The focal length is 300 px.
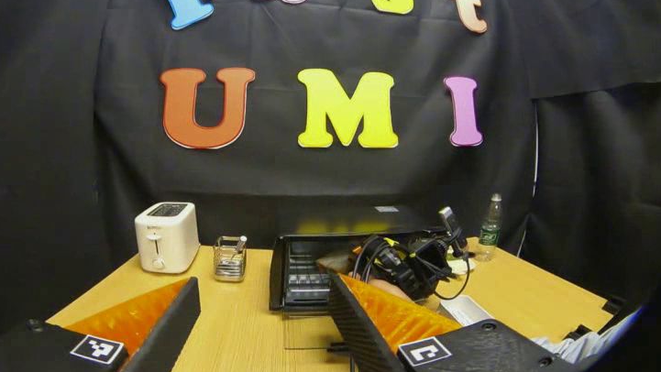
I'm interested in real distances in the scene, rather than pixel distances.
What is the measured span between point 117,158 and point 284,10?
805 millimetres

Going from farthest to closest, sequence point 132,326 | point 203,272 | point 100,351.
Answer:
point 203,272 > point 132,326 > point 100,351

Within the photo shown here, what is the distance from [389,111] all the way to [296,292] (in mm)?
703

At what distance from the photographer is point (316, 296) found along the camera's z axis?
52.1cm

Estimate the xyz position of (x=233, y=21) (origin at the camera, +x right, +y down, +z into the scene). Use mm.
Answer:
(-299, -616, 784)

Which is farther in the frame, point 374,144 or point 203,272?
point 374,144

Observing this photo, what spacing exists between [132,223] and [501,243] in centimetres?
140.3

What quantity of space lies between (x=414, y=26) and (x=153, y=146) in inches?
41.73

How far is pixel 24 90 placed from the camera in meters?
0.397

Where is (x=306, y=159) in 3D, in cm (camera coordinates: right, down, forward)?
(-7.2, -9.0, 88.8)

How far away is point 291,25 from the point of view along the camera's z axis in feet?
2.732

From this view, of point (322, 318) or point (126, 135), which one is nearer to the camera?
point (322, 318)

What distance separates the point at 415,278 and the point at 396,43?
35.76 inches

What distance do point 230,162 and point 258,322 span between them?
54.7cm

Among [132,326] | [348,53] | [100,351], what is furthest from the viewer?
[348,53]

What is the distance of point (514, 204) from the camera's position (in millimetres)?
1027

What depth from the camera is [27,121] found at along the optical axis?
0.432m

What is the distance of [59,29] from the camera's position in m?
0.446

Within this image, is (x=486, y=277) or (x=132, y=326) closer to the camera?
(x=132, y=326)

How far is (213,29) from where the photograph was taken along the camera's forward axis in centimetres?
77.1

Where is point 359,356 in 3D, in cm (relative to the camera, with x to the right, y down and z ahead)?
(1.6, 8.1, 10.3)

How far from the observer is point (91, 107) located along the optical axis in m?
0.651

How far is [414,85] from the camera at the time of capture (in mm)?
950
